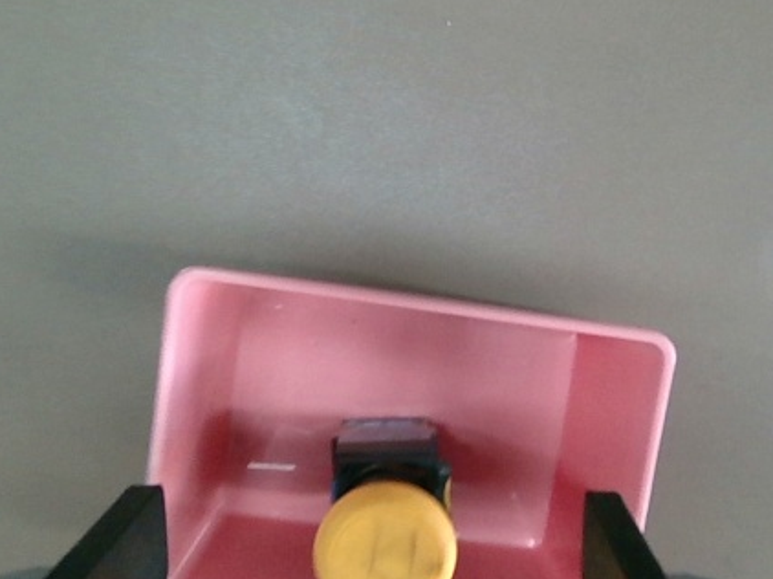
Please estimate how far the yellow button near (383, 548) lies ahead of the gripper tips along its pointing axis. Give it in centimetres. Return JSON. -> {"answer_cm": 2.5}
Is the robot's tool lined up with the yellow button near (383, 548), allowing 5cm of error? Return JSON. -> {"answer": true}
